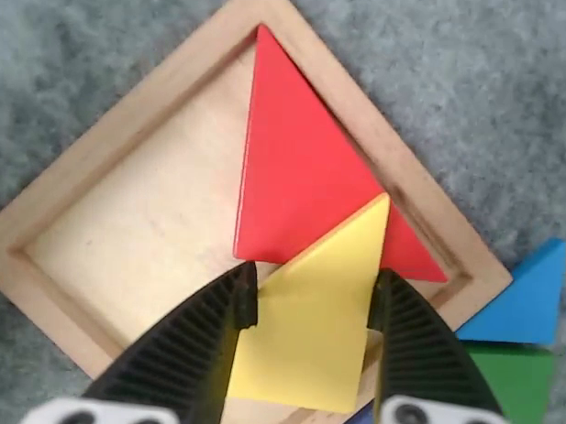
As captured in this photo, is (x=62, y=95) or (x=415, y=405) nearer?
(x=415, y=405)

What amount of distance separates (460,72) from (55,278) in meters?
0.15

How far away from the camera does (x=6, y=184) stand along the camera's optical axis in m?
0.13

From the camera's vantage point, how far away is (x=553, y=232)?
144 mm

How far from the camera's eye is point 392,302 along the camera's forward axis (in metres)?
0.11

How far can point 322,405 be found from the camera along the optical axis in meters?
0.13

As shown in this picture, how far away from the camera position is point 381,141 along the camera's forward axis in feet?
0.42

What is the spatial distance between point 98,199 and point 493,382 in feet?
0.47

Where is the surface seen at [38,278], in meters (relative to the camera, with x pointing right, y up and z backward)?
(-0.077, -0.021, -0.132)

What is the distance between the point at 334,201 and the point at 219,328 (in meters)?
0.05

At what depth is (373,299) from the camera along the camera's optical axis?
0.399 feet

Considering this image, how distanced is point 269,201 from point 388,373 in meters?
0.06

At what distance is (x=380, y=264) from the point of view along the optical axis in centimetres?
13.5

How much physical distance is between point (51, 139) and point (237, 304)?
0.260ft

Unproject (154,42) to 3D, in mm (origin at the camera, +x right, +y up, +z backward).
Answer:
(-39, 52, -127)

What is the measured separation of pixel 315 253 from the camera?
12.4 cm

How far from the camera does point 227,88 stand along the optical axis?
127 mm

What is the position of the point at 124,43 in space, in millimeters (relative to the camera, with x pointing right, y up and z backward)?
(-48, 51, -126)

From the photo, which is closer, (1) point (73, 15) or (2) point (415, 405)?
(2) point (415, 405)

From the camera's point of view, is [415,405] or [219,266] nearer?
[415,405]

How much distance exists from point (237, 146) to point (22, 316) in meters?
0.09
